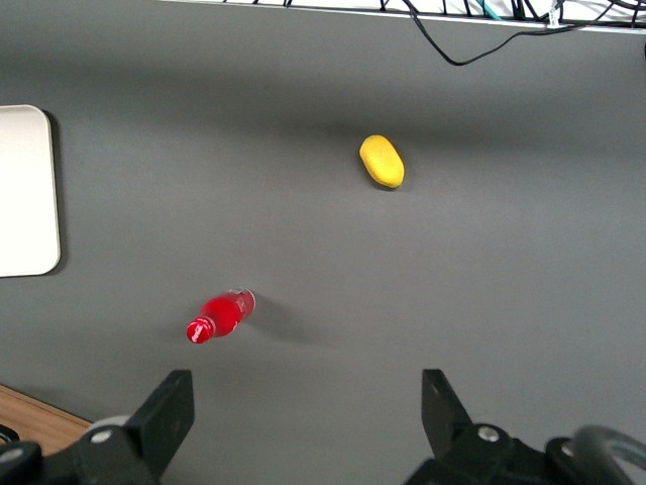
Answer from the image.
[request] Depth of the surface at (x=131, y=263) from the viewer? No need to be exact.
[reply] 0.64 m
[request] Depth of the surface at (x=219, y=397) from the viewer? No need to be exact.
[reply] 0.65 m
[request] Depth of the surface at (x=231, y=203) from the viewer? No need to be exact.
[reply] 0.63 m
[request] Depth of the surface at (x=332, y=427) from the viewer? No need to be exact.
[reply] 0.66 m
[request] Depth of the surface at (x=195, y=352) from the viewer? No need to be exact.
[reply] 0.65 m
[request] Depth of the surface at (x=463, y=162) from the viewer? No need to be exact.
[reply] 0.62 m
